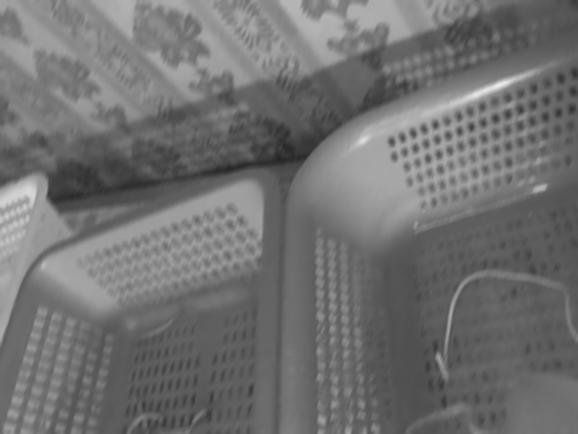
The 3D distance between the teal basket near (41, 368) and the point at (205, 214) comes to 19 cm.
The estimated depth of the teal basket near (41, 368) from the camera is 47 cm.
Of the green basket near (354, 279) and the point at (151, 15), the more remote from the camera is the point at (151, 15).
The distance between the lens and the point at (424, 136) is 37 cm.
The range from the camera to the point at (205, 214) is 43 cm.
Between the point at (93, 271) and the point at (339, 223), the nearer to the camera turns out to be the point at (339, 223).
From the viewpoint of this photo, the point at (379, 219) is 41 cm away.
